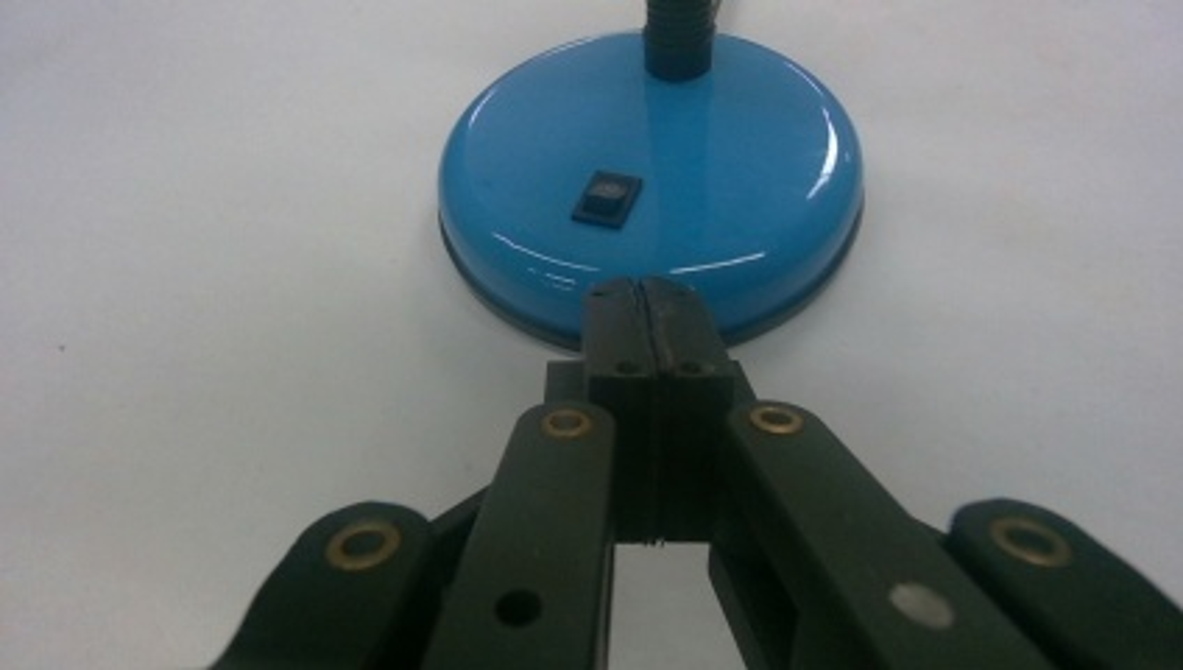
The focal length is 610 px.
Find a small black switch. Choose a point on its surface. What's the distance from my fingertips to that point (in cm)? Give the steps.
Where the fingertips would meet: pixel (638, 370), depth ≈ 11.2 cm
Small black switch: pixel (609, 194), depth ≈ 17.8 cm
Forward = object depth - fingertip depth = 17.8 - 11.2 = 6.6 cm
Right of the fingertips ≈ -0.3 cm
Down from the fingertips ≈ -4.8 cm
Straight-line distance = √(forward² + right² + down²) = √(6.6² + (-0.3)² + (-4.8)²) = 8.2 cm
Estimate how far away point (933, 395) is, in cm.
16.3
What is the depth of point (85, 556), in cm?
15.7
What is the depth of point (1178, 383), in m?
0.158
